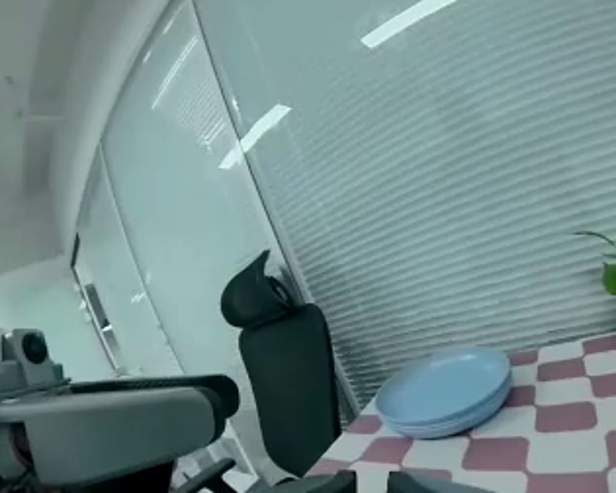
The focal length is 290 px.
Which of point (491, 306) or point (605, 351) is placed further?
point (491, 306)

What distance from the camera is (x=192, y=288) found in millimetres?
1296

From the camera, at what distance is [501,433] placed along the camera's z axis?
0.292m

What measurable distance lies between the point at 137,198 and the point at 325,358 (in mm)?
1368

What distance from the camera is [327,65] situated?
0.753 metres

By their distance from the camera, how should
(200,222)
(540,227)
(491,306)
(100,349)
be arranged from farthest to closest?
(100,349) > (200,222) > (491,306) > (540,227)

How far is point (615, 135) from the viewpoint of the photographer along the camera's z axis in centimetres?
37.9

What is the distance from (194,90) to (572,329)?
1368mm

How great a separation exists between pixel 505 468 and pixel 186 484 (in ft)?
3.295

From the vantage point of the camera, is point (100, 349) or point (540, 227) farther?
point (100, 349)

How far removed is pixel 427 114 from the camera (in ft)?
2.021

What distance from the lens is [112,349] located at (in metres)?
2.855

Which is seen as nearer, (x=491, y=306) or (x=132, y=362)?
(x=491, y=306)

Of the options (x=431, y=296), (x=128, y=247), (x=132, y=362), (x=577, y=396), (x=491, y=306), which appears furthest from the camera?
(x=132, y=362)

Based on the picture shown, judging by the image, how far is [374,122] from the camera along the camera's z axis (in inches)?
27.42

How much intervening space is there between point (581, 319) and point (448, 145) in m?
0.469

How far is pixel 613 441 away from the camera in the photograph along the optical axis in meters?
0.168

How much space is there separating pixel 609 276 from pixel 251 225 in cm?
93.7

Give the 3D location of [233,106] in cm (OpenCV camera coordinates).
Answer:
(-24.8, -45.9, 98.3)

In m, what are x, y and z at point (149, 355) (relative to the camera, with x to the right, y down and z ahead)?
(-1.099, 0.672, 1.853)

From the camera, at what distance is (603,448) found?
0.551ft

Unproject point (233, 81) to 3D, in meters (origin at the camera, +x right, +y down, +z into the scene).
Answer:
(-0.252, -0.544, 0.971)

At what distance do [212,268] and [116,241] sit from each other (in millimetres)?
1074
